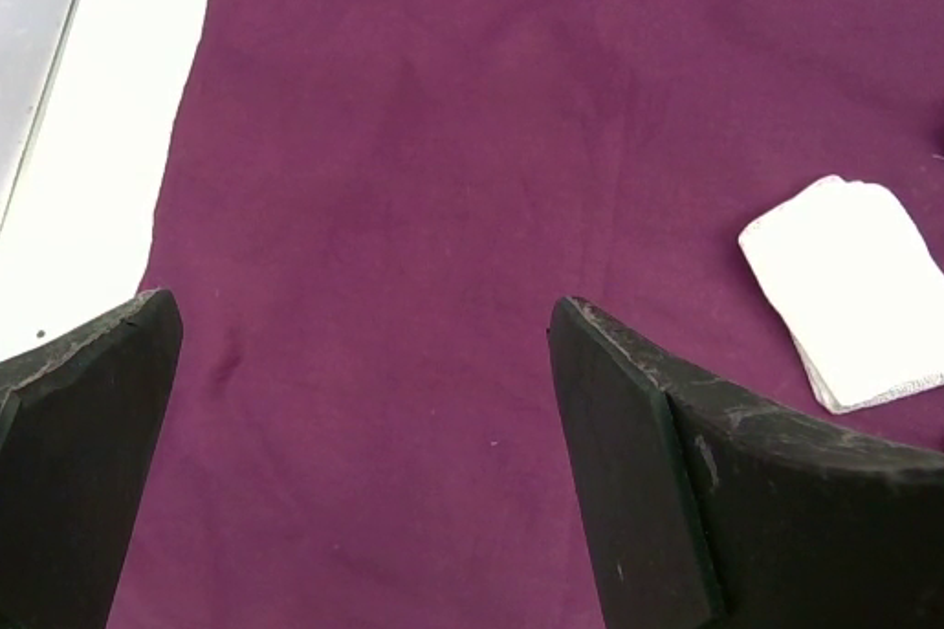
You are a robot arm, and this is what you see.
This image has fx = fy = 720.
The along-axis distance from the fingertips to the cloth at column 882, row 329 works out to 4 centimeters.
The lateral correction needed for the cloth at column 882, row 329 is to the right.
